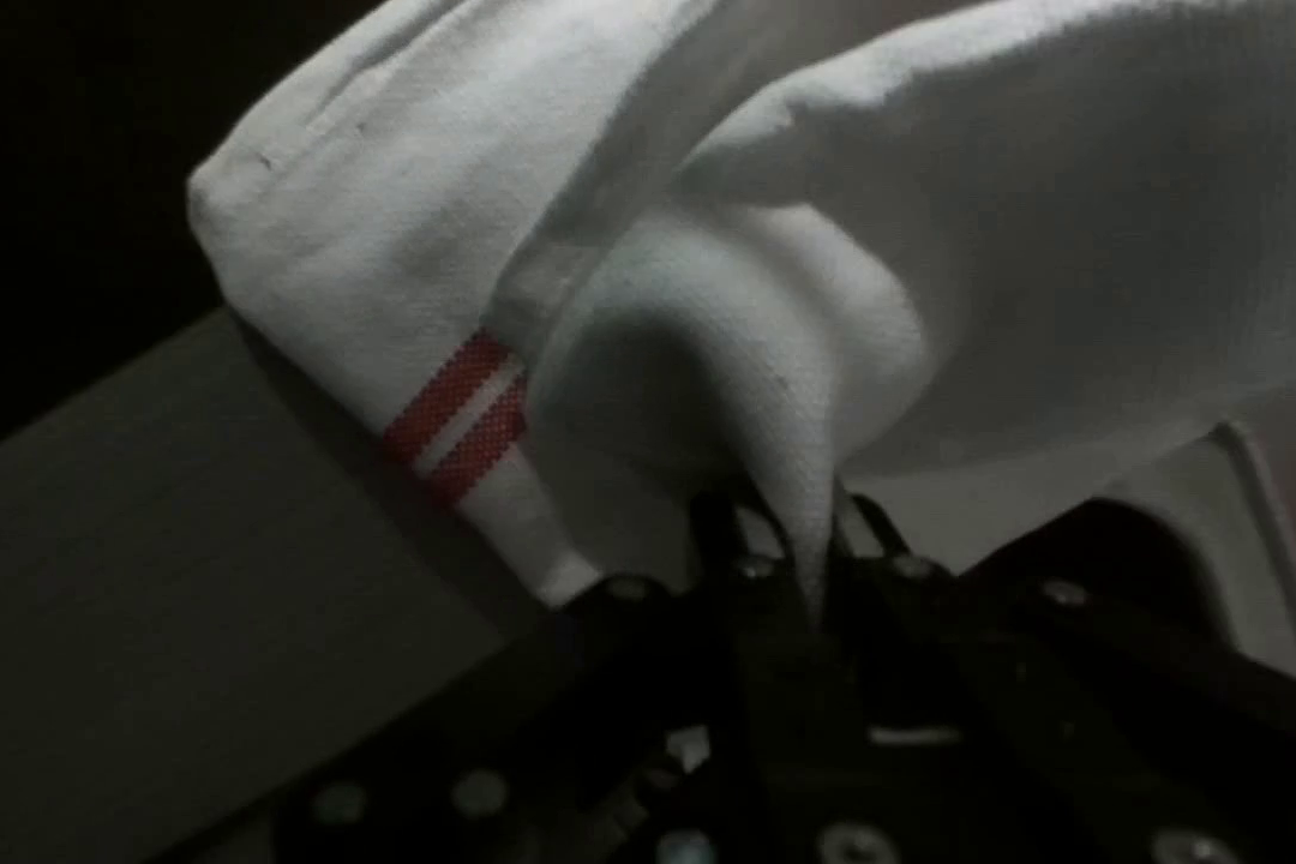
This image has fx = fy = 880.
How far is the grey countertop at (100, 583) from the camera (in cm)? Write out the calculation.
Real size ≈ 11.2 cm
Edge pixels: (11, 438), (239, 809)
Apparent size = √((239 − 11)² + (809 − 438)²) = 435 px
Distance from the camera = focal length × real size / apparent size = 880 × 11.2 / 435 = 22.7 cm
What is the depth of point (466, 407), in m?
0.183
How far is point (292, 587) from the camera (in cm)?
21.7
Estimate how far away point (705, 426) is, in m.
0.155
